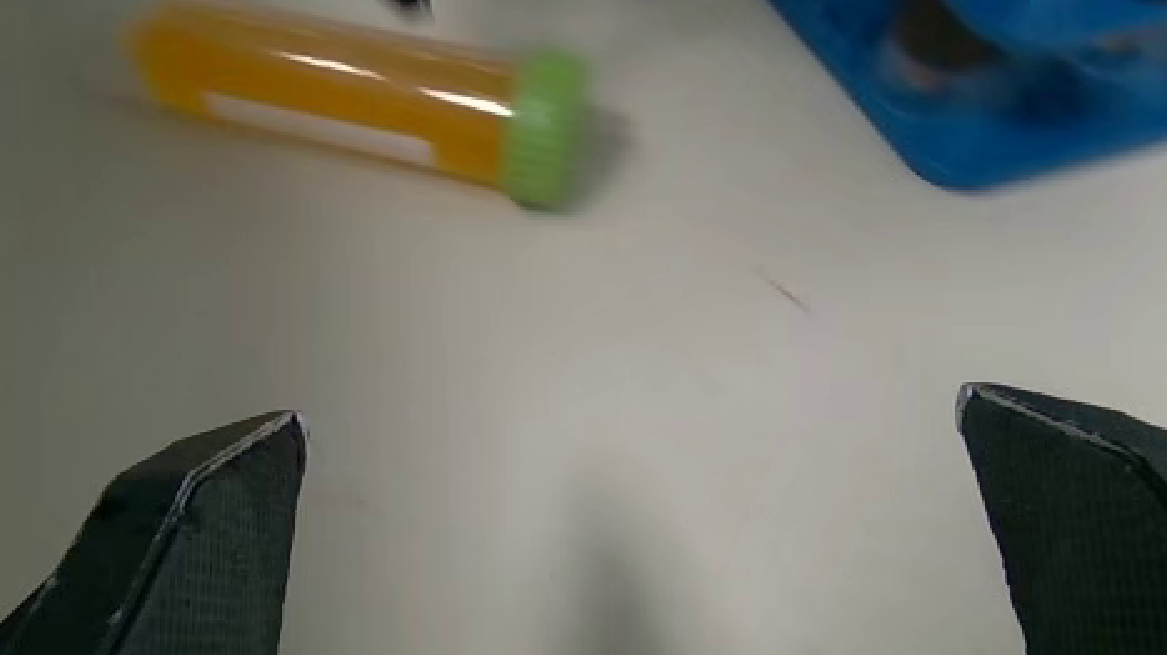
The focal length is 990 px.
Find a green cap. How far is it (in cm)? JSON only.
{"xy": [553, 78], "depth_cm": 21.2}
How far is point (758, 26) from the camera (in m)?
0.273
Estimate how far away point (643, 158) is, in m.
0.234
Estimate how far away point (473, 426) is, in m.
0.186
